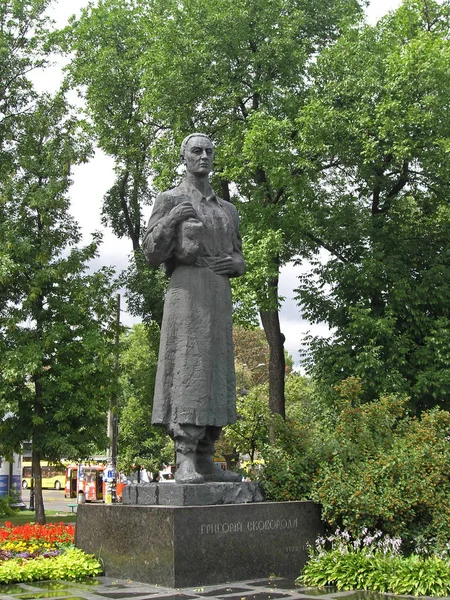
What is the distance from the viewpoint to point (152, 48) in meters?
22.7

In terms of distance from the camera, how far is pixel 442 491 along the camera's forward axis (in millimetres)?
8766

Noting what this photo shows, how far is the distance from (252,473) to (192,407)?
235 centimetres

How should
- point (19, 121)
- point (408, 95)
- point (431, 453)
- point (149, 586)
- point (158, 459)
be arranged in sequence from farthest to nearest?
point (158, 459) → point (19, 121) → point (408, 95) → point (431, 453) → point (149, 586)

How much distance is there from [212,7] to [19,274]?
9211 mm

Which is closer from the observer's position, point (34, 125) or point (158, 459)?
point (34, 125)

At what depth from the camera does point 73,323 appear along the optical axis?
20.5 meters

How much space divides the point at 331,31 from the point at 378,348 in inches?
432

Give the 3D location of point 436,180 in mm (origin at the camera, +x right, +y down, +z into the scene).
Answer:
(5745, -3246, 21016)

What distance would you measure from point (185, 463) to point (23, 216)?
14.7m

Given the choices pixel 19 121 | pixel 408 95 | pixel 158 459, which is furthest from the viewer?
pixel 158 459

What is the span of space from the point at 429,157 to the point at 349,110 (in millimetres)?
2412

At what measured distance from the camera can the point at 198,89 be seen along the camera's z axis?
2219 cm

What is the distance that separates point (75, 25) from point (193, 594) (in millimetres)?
24241

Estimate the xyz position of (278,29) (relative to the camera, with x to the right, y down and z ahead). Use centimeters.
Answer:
(153, -771, 2206)

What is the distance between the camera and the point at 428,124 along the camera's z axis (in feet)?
62.0

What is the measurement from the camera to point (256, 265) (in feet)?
65.8

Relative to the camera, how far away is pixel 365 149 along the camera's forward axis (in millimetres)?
19516

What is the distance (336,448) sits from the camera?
955 cm

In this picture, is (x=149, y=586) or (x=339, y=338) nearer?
(x=149, y=586)

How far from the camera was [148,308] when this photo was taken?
25.0m

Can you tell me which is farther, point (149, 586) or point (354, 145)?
point (354, 145)

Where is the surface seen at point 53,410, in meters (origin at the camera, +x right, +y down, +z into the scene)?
(-4.53, 2.92, 20.42)
